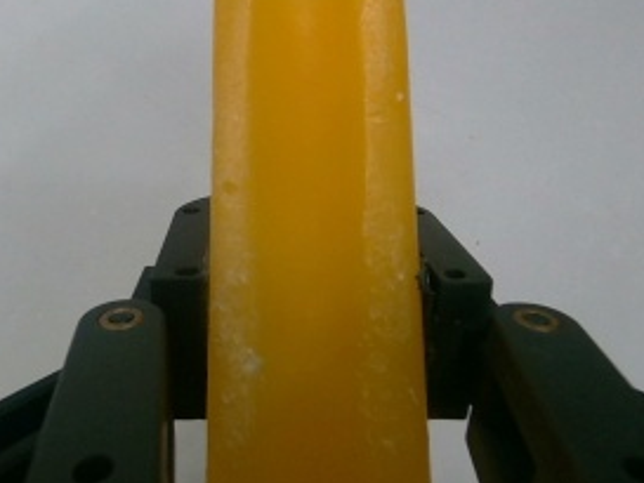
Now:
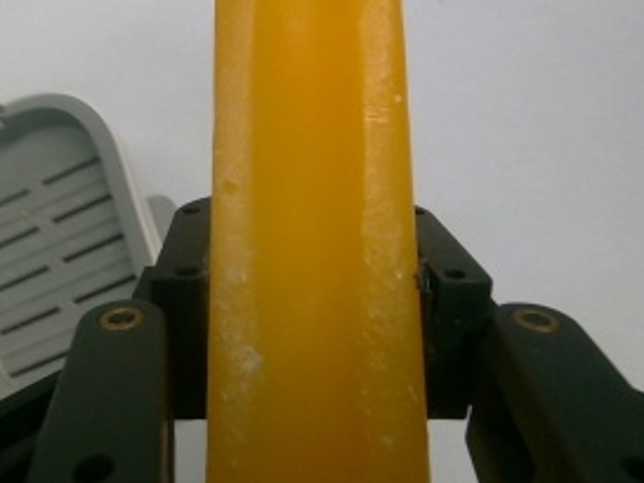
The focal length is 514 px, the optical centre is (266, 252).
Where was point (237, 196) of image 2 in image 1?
moved
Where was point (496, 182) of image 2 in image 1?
hidden
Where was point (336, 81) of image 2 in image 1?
moved
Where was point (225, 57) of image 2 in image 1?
moved
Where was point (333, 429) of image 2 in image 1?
moved
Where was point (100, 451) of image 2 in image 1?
on the gripper
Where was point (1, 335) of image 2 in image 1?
out of view
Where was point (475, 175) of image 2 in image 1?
[202, 11]
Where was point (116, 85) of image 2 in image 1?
out of view
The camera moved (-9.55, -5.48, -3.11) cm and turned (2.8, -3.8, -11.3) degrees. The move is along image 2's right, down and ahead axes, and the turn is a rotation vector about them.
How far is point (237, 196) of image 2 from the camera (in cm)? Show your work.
Match in image 1: it moved, so can't triangulate
Estimated depth ≈ 8.2 cm
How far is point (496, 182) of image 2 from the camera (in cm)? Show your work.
Match in image 1: hidden, so can't triangulate
Estimated depth ≈ 25.0 cm
